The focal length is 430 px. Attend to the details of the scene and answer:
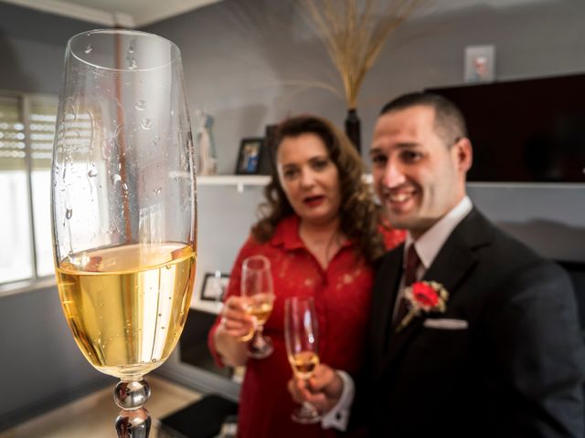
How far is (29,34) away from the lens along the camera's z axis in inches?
139

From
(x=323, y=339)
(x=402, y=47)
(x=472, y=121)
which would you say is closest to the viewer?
(x=323, y=339)

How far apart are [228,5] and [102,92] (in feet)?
11.9

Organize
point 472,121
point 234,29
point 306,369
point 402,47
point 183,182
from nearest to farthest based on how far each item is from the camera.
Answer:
point 183,182
point 306,369
point 472,121
point 402,47
point 234,29

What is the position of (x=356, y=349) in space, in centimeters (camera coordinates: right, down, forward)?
(23, 47, 155)

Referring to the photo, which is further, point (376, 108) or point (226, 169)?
point (226, 169)

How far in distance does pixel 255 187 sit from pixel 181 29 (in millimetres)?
1619

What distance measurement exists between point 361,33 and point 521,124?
111 cm

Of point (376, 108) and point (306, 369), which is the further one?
point (376, 108)

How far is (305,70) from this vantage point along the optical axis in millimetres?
3125

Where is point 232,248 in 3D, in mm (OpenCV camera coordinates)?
(-507, 251, 3639)

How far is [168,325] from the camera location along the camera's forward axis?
0.28 meters

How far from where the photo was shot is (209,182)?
345 cm

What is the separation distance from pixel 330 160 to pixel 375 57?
1.20m

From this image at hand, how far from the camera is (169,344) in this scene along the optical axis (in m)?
0.28

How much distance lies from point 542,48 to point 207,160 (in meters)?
2.40

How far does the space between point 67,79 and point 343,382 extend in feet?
4.29

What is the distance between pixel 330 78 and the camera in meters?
3.01

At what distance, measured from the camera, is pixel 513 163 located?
204 cm

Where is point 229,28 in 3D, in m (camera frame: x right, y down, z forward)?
(-0.51, -1.56, 3.51)

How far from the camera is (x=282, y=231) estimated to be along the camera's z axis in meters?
1.81

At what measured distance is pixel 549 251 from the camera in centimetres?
227

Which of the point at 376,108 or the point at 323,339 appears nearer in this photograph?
the point at 323,339
